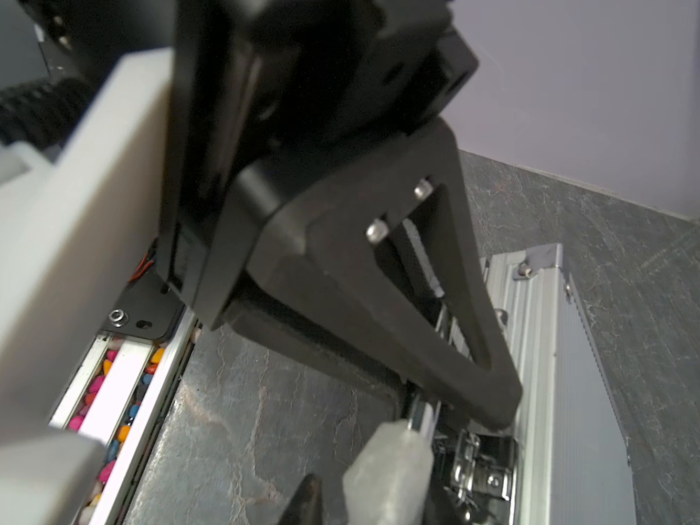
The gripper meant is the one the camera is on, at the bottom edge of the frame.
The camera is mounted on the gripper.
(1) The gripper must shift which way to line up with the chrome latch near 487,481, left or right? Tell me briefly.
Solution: My answer: right.
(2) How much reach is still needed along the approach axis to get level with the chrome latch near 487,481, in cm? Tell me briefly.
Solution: About 0.6 centimetres along the axis.
